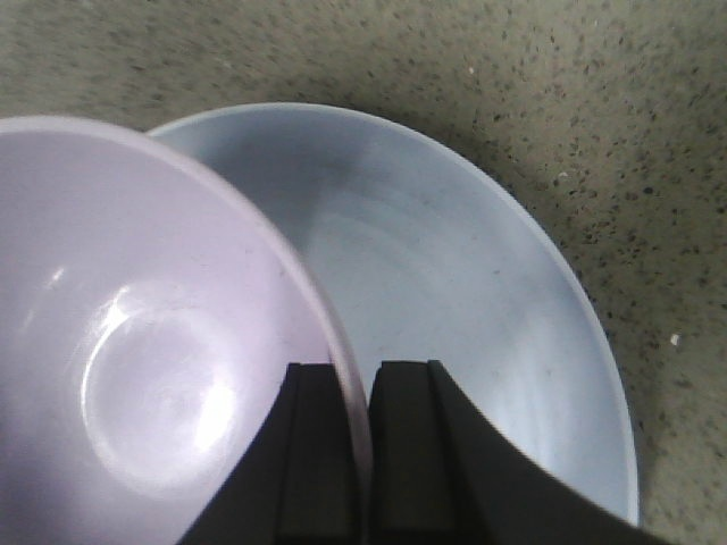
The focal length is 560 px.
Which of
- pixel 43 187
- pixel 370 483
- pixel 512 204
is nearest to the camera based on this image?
pixel 370 483

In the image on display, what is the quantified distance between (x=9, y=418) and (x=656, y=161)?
0.694 ft

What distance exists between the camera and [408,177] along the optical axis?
0.588 feet

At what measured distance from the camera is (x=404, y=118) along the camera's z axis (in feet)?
0.679

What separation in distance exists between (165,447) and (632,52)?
197mm

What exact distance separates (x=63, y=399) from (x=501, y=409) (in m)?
0.129

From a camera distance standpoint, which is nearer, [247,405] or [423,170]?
[247,405]

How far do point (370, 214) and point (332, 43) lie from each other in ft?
0.259

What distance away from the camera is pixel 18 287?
15.7 cm

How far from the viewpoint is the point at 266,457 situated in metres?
0.082

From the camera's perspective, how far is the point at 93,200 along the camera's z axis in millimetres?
142

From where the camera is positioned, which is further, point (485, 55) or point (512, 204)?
point (485, 55)

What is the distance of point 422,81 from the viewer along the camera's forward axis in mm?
210

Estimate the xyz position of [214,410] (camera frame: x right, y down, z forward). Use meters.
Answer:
(-0.043, 0.044, 0.159)

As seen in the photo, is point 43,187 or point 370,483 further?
point 43,187

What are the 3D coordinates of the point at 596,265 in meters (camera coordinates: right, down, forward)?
(0.075, 0.004, 0.186)

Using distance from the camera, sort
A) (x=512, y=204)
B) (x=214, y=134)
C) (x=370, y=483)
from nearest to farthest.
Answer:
(x=370, y=483), (x=512, y=204), (x=214, y=134)

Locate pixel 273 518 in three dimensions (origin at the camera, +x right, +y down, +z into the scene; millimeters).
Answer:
(-11, 32, 69)

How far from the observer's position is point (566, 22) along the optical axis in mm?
204

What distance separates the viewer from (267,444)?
0.277ft

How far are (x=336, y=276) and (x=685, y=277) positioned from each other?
111 mm

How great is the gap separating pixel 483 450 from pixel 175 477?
0.352 ft

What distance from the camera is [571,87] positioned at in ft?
0.652
